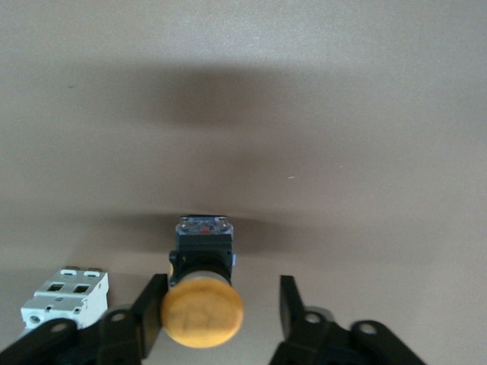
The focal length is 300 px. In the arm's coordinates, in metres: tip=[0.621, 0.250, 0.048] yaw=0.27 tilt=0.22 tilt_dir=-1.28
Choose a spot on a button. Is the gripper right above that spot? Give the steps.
Button: pixel (201, 309)
Going straight down, the gripper lands at: (226, 290)
Error right in the picture ≈ -0.009 m
Error up in the picture ≈ 0.018 m (measured in the arm's xy plane; from this camera angle, the point appears below the landing spot)
Picture right, in the arm's axes = (cos(yaw), sin(yaw)) = (cos(0.27), sin(0.27)) = (0.964, 0.267)
Picture up, in the arm's axes = (-sin(yaw), cos(yaw)) = (-0.267, 0.964)
Move = error right × picture right + error up × picture up = -0.009 × (0.964, 0.267) + 0.018 × (-0.267, 0.964) = (-0.013, 0.015) m
Goal = tip + move = (0.621, 0.250) + (-0.013, 0.015) = (0.608, 0.265) m
Distance to move = √((-0.013)² + 0.015²) = 0.01985 m
Lined up (within 0.02 m)? 0.01985 < 0.02, so yes
